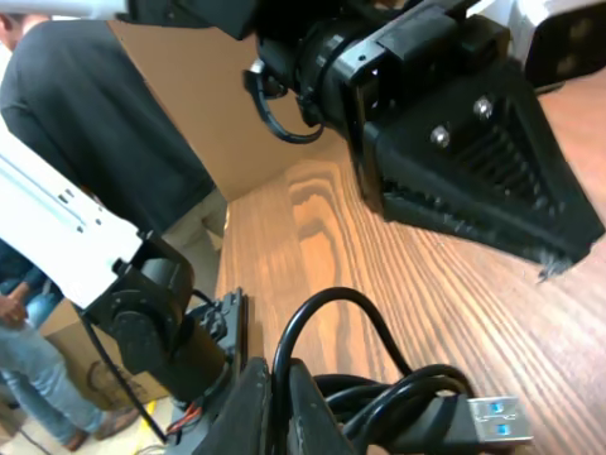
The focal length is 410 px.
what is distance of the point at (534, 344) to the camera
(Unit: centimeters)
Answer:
28.1 centimeters.
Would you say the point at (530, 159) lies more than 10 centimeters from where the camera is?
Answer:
Yes.
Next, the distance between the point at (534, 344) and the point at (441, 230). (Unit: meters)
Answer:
0.155 meters.
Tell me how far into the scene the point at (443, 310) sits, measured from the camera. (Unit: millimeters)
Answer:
345 millimeters.
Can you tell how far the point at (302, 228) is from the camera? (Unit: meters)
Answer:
0.608 meters.
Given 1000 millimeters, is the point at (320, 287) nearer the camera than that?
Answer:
Yes.
